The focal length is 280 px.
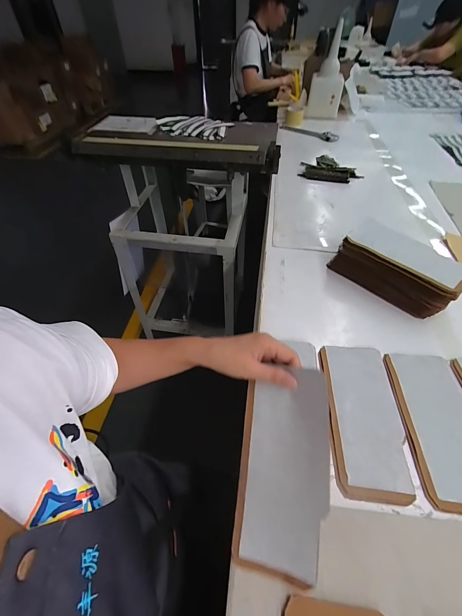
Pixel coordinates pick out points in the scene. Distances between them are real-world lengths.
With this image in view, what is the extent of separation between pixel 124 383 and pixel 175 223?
1.126 meters

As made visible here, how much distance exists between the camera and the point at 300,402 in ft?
1.083

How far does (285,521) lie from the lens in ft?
0.991

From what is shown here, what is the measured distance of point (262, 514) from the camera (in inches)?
12.30

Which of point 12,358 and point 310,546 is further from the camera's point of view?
point 310,546

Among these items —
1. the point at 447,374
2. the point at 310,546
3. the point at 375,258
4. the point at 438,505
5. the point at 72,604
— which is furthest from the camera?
the point at 375,258

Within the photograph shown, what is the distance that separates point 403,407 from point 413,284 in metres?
0.240

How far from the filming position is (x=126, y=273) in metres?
1.092

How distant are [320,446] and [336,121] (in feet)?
5.304

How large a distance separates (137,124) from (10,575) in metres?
1.142

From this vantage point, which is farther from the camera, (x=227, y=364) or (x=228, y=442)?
(x=228, y=442)

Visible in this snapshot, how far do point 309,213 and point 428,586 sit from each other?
77.7 cm

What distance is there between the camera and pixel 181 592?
35.5 cm

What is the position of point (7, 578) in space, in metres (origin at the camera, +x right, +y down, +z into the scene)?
(-0.136, 0.165, 0.168)

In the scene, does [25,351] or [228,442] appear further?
[228,442]

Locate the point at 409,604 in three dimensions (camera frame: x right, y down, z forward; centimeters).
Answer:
(18.6, 30.9, 28.7)

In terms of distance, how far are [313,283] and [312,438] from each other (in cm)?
36.7

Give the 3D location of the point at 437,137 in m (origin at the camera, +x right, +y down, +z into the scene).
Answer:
(0.920, -0.757, 1.227)

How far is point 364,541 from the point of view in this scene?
12.66 inches

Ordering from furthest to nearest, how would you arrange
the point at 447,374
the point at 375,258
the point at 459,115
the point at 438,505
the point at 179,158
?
the point at 459,115
the point at 179,158
the point at 375,258
the point at 447,374
the point at 438,505

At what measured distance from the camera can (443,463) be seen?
1.231ft

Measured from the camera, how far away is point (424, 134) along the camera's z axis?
128.4cm

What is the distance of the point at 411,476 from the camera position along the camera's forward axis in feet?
1.186
